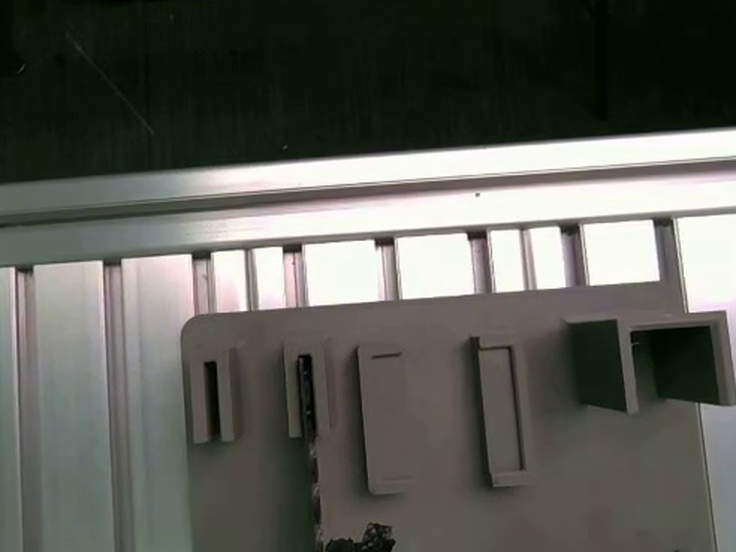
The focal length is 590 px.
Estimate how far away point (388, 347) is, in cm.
23.5
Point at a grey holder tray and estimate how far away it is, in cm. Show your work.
Location: (468, 437)
Edge pixels: (192, 496), (703, 465)
Span in the image = √((703 − 192)² + (496 − 465)²) = 512 px
Real span ≈ 20.9 cm
Distance from the camera = focal length × real span / span in the image = 590 × 20.9 / 512 = 24.1 cm
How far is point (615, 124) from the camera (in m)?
1.055
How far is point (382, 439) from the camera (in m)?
0.233
